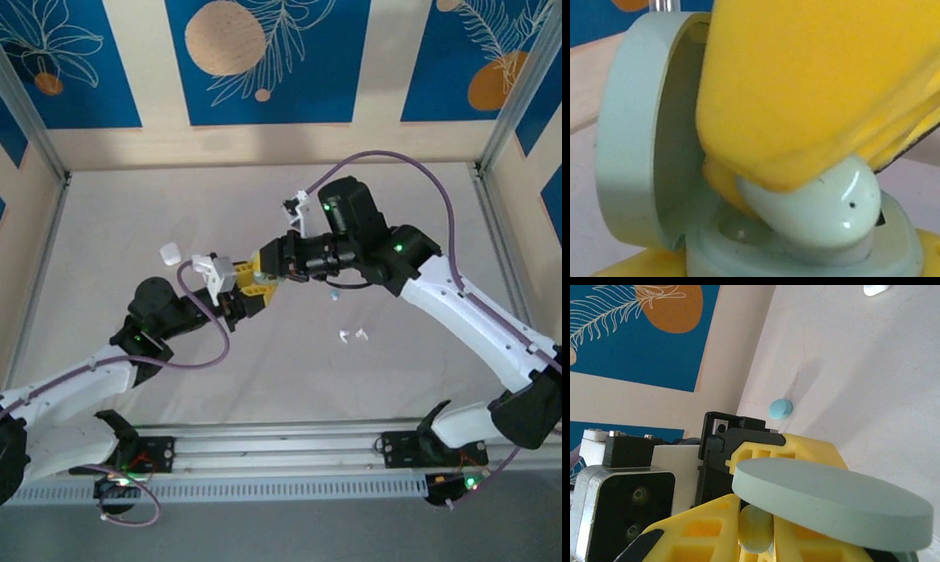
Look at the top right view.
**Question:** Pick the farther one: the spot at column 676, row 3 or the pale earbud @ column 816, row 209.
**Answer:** The spot at column 676, row 3.

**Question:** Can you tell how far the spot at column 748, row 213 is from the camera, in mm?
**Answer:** Approx. 71 mm.

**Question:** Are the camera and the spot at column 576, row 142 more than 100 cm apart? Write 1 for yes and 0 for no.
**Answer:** 0

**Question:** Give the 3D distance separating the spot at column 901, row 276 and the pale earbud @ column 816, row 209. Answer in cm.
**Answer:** Approx. 1.8 cm.

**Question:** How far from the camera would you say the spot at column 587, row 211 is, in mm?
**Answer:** Approx. 564 mm.

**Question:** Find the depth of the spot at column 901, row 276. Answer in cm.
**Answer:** Approx. 6.3 cm.

